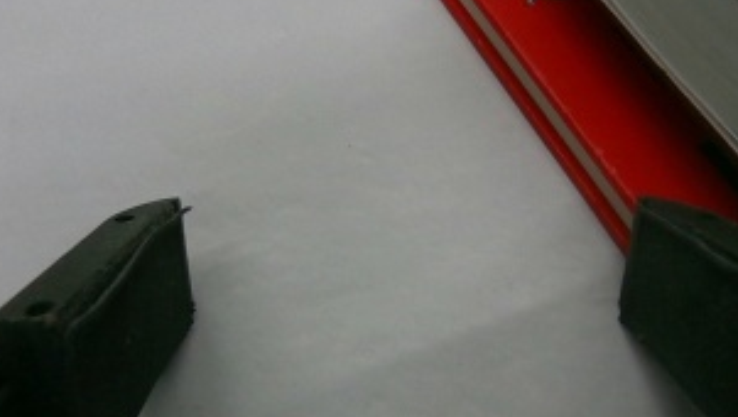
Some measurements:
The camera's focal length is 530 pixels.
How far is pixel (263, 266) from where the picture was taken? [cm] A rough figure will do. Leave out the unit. 10
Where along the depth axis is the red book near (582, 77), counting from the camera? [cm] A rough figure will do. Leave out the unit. 11
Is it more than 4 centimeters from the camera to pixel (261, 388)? yes
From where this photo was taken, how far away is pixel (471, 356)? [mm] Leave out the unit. 97
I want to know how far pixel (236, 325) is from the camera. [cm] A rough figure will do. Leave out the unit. 10
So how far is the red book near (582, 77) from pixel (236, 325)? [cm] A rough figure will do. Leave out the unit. 9
